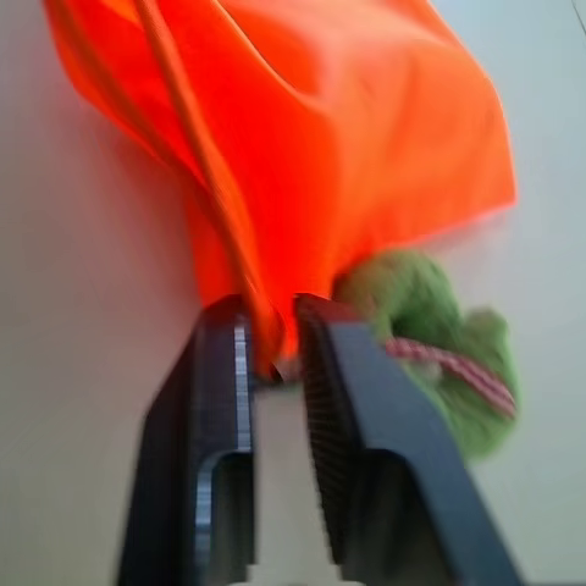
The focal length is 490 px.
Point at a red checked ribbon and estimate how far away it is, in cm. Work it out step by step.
Location: (482, 381)
Edge pixels: (393, 338), (514, 401)
Span in pixels = sqrt((514 - 393)**2 + (401 - 338)**2) = 136 px
Actual span ~ 3.8 cm
Distance from the camera = focal length * actual span / span in pixels = 490 * 3.8 / 136 = 13.7 cm
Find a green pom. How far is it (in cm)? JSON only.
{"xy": [398, 289], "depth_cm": 13.8}
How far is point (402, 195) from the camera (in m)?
0.156
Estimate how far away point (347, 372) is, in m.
0.066
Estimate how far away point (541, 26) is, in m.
0.330
